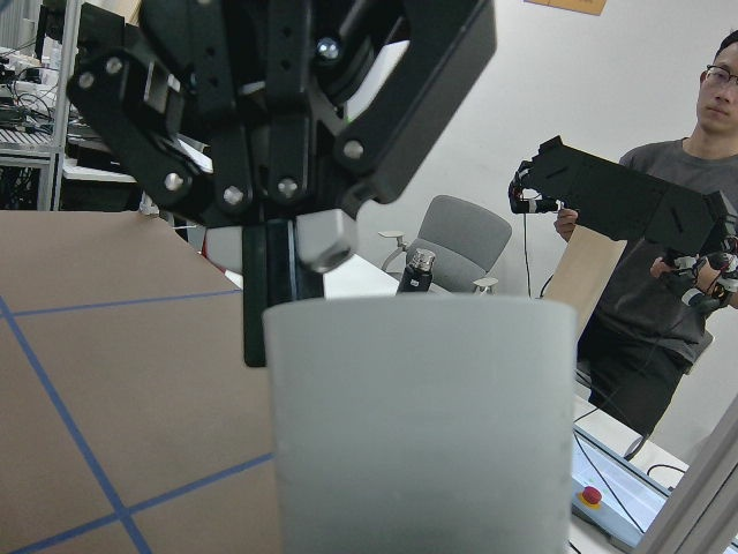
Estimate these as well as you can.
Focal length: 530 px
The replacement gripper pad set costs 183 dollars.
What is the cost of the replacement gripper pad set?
The replacement gripper pad set costs 183 dollars.
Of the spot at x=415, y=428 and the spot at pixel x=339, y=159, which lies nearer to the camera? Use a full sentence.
The spot at x=415, y=428 and the spot at pixel x=339, y=159 differ in depth, and the closer of them is the spot at x=415, y=428.
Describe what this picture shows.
A dark robot gripper is next to a pale, smooth, rounded object above a brown surface, with office furniture and someone holding a black device in the background.
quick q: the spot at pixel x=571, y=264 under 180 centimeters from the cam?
Yes
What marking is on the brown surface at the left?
Crossing blue lines
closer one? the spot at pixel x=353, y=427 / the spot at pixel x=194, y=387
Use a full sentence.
In the depth comparison of the spot at pixel x=353, y=427 and the spot at pixel x=194, y=387, the closer one is the spot at pixel x=353, y=427.
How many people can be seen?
One person
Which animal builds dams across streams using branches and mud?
Beavers build dams across streams using branches and mud.
